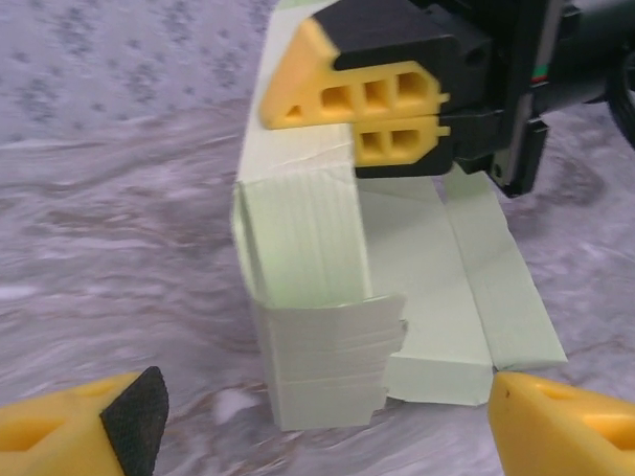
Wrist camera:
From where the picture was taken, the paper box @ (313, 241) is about 121 mm away.
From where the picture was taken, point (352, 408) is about 147 mm away.
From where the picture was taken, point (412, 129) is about 140 mm away.
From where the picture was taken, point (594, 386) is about 233 mm away.
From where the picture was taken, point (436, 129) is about 140 mm away.
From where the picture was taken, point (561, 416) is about 67 mm away.
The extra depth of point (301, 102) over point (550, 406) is 66 mm.
